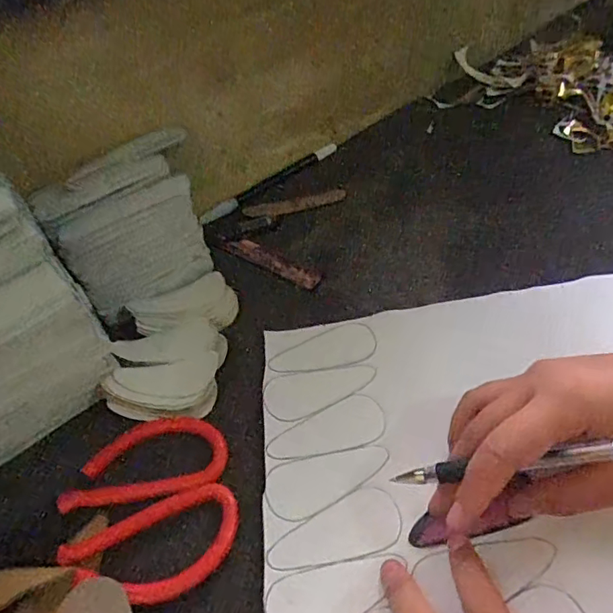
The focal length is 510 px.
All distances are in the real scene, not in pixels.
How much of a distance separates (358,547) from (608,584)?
0.12 meters

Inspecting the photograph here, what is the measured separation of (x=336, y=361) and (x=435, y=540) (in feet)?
0.40

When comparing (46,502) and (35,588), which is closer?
(35,588)

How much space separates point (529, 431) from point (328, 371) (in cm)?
13.5

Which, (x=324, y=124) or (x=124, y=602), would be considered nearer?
(x=124, y=602)

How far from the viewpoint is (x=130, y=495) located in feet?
0.94

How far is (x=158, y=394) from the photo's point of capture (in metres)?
0.32

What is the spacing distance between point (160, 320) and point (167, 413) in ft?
0.25

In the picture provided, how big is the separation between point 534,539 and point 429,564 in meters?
0.05

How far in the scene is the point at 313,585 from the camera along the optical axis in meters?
0.25

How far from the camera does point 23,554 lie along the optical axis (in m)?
0.27

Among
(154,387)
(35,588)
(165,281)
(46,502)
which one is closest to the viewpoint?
(35,588)

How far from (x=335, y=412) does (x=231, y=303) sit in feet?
0.37

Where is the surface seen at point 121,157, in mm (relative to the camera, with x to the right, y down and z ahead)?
(-126, -102, 347)

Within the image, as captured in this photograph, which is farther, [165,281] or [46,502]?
[165,281]

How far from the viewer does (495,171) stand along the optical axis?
1.486 ft

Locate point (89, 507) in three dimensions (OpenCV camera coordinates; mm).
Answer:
(-122, 113, 285)

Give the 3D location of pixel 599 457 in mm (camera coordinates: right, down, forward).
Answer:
(128, 66, 222)

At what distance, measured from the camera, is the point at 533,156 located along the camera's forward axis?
44.2cm

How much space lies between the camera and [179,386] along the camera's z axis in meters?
0.33

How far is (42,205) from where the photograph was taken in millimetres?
330

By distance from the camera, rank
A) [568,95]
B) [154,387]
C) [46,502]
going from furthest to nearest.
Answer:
[568,95] → [154,387] → [46,502]

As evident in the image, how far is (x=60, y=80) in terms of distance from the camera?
0.39 m
